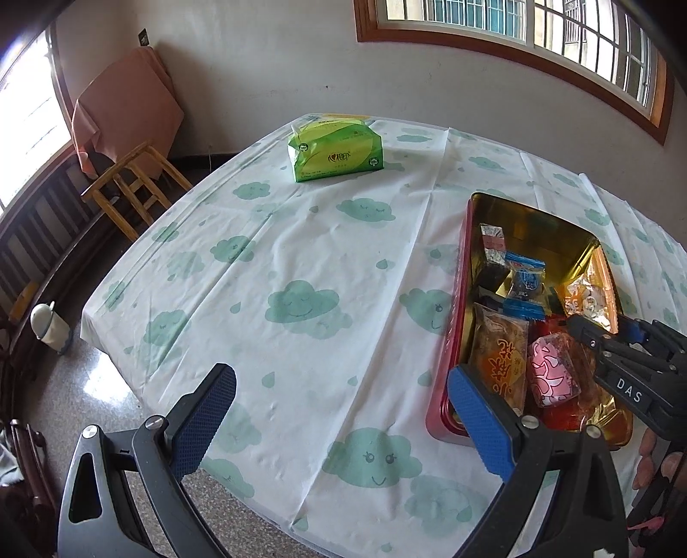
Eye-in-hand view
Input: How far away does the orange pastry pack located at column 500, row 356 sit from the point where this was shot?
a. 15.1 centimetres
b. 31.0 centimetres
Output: a
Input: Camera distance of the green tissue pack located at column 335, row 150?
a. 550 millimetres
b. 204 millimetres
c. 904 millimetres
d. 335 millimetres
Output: d
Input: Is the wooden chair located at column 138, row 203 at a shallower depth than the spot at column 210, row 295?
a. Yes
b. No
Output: b
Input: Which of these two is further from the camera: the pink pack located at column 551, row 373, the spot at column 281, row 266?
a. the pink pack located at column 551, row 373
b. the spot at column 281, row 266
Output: b
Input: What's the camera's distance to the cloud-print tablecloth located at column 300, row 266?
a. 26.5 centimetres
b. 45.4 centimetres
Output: a
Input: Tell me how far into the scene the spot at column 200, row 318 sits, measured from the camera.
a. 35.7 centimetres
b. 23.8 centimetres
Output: b
